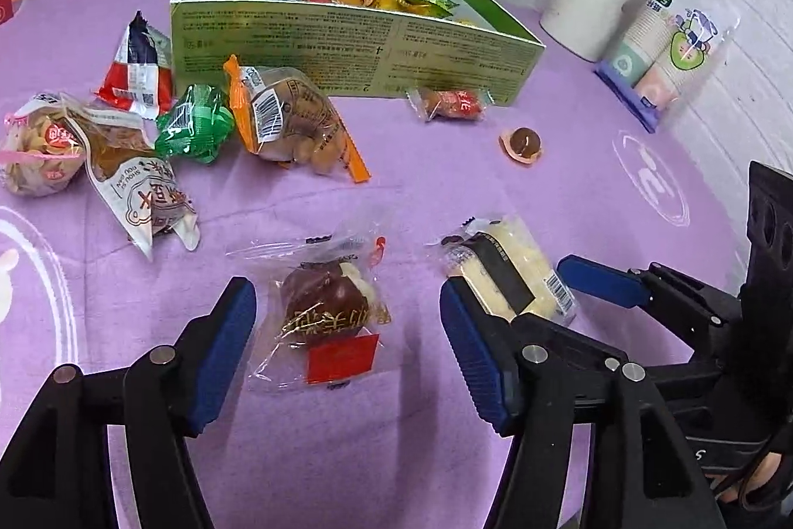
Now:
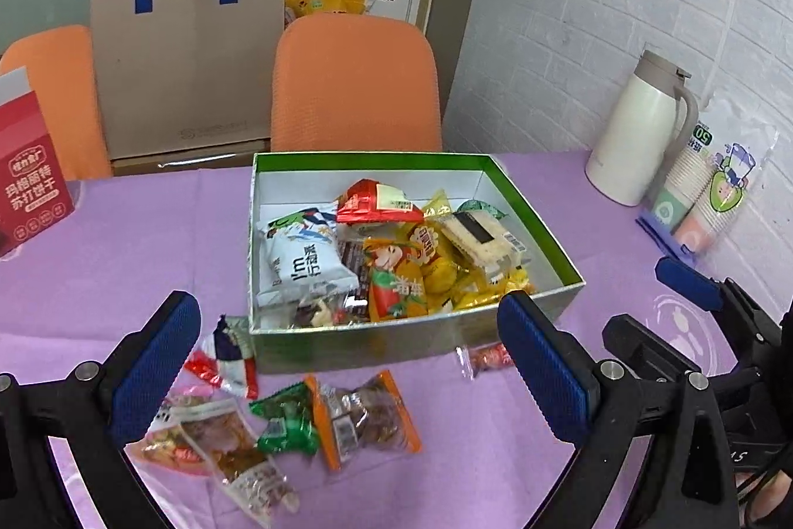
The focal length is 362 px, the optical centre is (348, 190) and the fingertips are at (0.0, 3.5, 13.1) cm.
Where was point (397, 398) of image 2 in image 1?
[336, 116]
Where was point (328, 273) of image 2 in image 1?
out of view
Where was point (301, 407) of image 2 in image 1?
[214, 93]
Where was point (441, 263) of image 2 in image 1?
[386, 5]
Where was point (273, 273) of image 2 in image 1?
out of view
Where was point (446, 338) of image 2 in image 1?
[393, 73]
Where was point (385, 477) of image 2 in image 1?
[323, 209]
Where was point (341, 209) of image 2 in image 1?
out of view
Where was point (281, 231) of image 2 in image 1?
out of view
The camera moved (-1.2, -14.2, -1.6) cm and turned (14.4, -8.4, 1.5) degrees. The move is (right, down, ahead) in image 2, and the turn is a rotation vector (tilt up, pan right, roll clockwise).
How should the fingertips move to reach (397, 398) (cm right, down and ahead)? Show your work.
In image 1: (336, 116)
Lens distortion: too large to triangulate
Estimated depth ≈ 23.0 cm
Right of the camera ≈ 3.5 cm
Down from the camera ≈ 15.1 cm
Offset = (right, down, depth) - fingertips = (3.5, 15.1, 23.0) - (0.0, 3.5, 13.1) = (3.5, 11.6, 9.9) cm
If I closed now, would that point be between the fingertips? no
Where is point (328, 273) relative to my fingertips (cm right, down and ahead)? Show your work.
In image 1: out of view, so can't triangulate
Estimated depth ≈ 26.7 cm
Right of the camera = (x - centre x) × depth / focal length = (328 - 348) × 26.7 / 362 = -1.5 cm
Down from the camera = (y - centre y) × depth / focal length = (273 - 190) × 26.7 / 362 = 6.1 cm
Offset = (right, down, depth) - fingertips = (-1.5, 6.1, 26.7) - (0.0, 3.5, 13.1) = (-1.5, 2.6, 13.6) cm
If I closed now, would that point be between the fingertips? no
